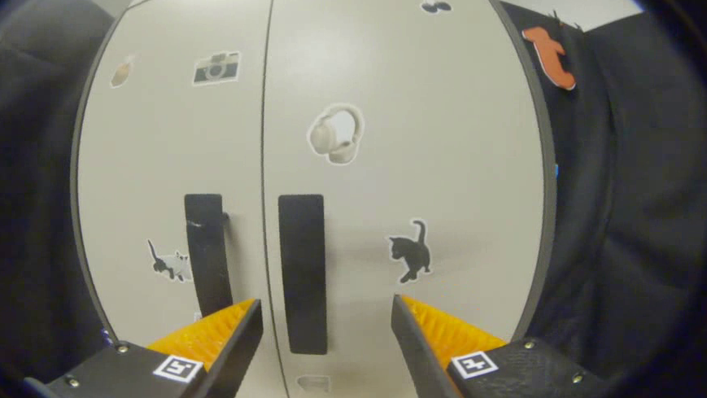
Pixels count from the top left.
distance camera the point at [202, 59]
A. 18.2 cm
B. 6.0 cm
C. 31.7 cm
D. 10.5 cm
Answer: A
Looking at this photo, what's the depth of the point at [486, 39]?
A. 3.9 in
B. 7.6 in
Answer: B
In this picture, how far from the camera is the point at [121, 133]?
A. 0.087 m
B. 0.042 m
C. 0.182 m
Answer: C
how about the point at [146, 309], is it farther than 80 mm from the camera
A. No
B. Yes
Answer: B
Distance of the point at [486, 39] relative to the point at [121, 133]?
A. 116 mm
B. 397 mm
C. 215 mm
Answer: B
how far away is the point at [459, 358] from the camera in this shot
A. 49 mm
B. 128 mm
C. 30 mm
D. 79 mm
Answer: D
